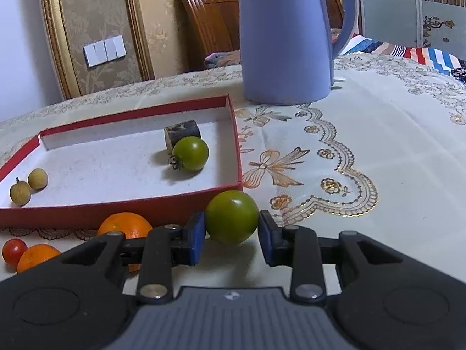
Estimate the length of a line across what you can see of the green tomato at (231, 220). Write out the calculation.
Real span ~ 2.9 cm
Edges: (231, 190), (231, 244)
Apparent span = 244 - 190 = 54 px
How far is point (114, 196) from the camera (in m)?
0.236
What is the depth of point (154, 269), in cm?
6.7
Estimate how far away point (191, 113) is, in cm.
34.5
